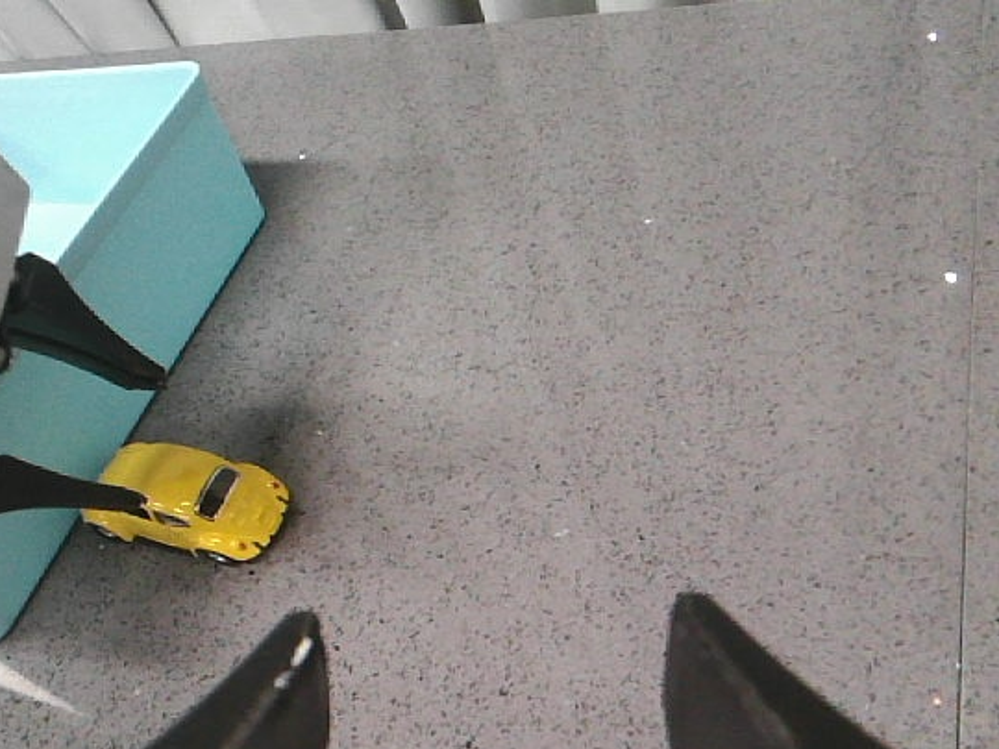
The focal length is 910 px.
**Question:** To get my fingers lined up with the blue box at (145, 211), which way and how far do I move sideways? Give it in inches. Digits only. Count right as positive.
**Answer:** -7.2

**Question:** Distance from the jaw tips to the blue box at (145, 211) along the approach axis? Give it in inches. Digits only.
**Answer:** 15.0

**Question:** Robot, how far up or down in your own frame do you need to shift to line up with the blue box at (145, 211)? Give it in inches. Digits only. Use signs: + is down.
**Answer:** -0.3

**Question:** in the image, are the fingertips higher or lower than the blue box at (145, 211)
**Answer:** lower

